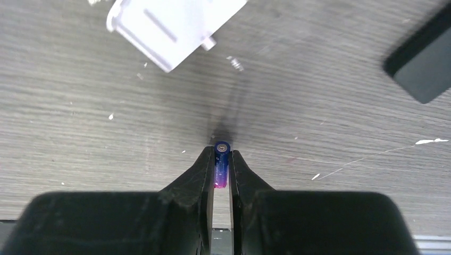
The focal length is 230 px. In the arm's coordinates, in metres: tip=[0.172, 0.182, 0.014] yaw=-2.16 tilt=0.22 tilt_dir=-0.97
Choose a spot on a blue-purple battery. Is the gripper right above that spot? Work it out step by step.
Blue-purple battery: pixel (221, 146)
Where the gripper would land: (221, 146)
Gap right in the picture ~ 0.000 m
Gap up in the picture ~ 0.009 m
Picture right, in the arm's axes = (cos(yaw), sin(yaw)) = (cos(-2.16), sin(-2.16)) = (-0.556, -0.831)
Picture up, in the arm's axes = (-sin(yaw), cos(yaw)) = (0.831, -0.556)
Move = gap right * picture right + gap up * picture up = 0.000 * (-0.556, -0.831) + 0.009 * (0.831, -0.556) = (0.007, -0.005) m
Goal = tip + move = (0.172, 0.182) + (0.007, -0.005) = (0.179, 0.177) m
Length of the move = sqrt(0.007**2 + (-0.005)**2) = 0.009 m
Lined up (within 0.02 m)? 0.009 < 0.02, so yes
